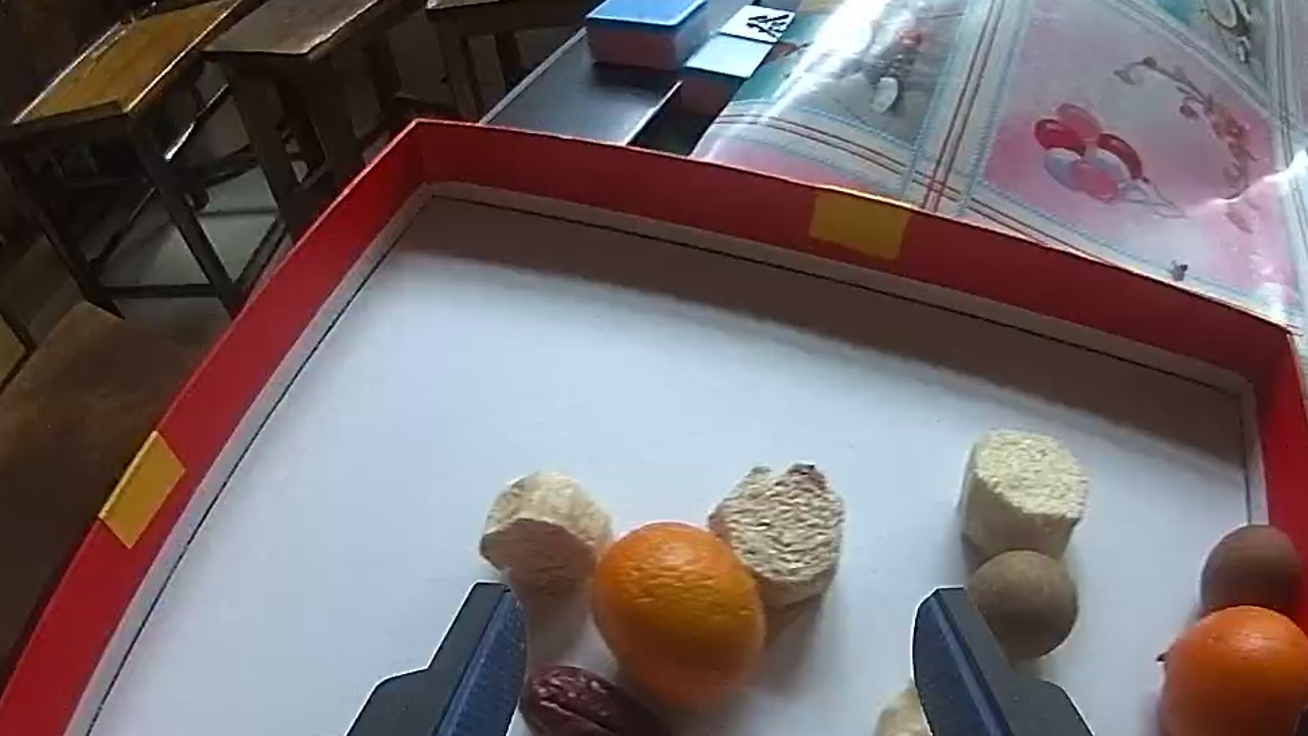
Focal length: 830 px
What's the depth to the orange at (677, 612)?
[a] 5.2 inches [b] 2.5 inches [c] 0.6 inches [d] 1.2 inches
[a] 5.2 inches
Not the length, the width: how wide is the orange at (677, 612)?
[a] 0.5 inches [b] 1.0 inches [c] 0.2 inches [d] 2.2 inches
[b] 1.0 inches
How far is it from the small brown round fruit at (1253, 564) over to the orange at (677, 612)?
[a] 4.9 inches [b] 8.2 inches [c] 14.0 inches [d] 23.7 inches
[a] 4.9 inches
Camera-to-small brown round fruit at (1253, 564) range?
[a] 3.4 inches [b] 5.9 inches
[b] 5.9 inches
